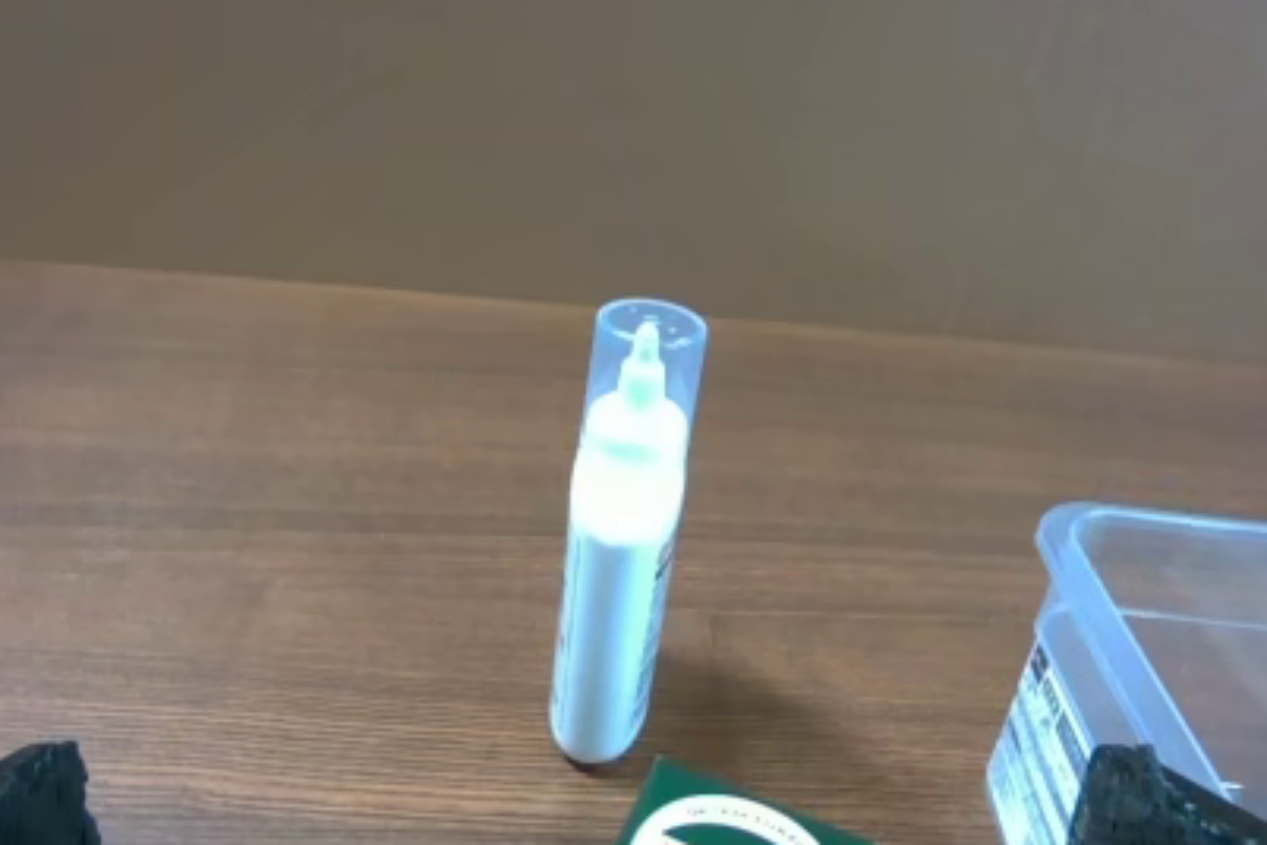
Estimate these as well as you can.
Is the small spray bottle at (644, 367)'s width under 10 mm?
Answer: Nope.
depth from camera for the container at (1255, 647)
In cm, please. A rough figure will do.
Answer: 31 cm.
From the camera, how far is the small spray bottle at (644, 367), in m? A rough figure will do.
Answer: 0.27 m.
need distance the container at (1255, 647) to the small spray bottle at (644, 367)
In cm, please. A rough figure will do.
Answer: 21 cm.
